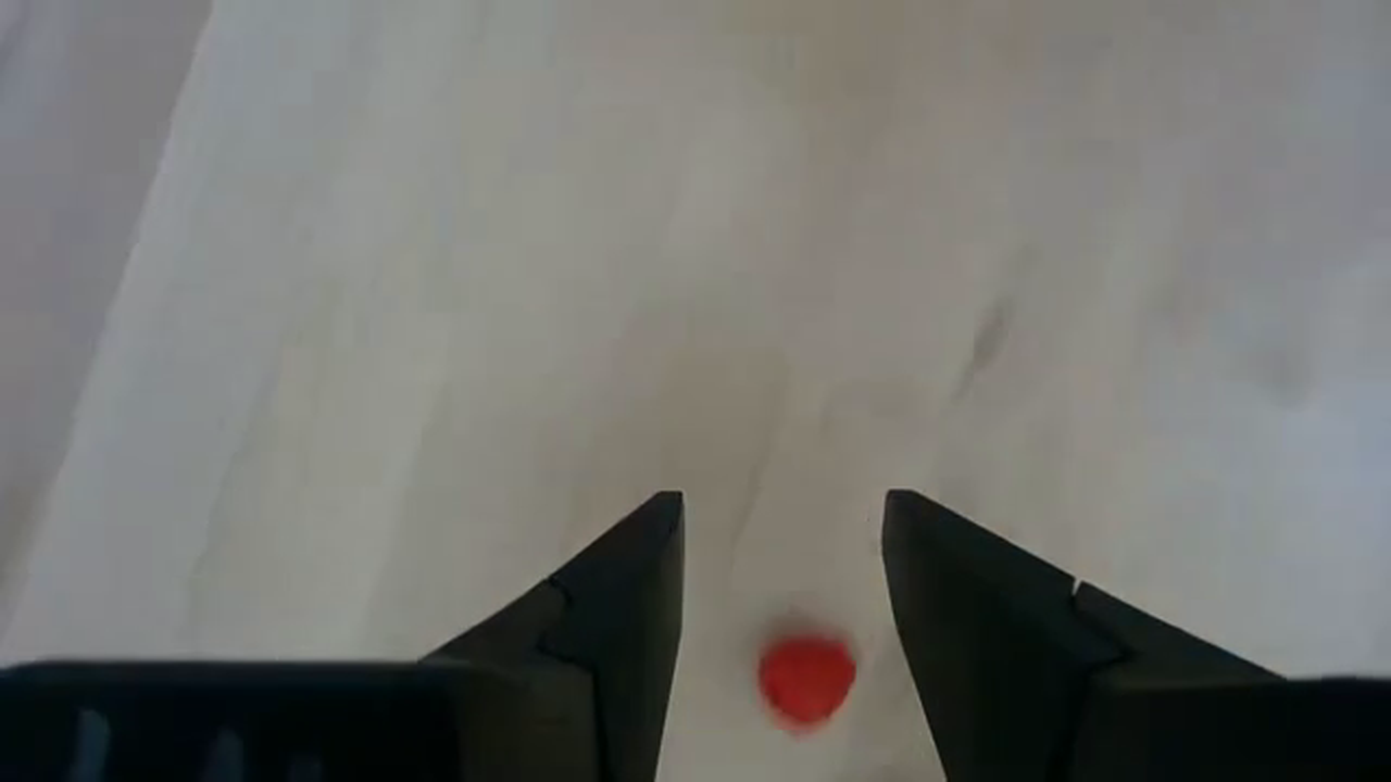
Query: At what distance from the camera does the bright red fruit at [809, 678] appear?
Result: 20.5 cm
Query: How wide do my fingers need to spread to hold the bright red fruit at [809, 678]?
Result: 2.8 cm
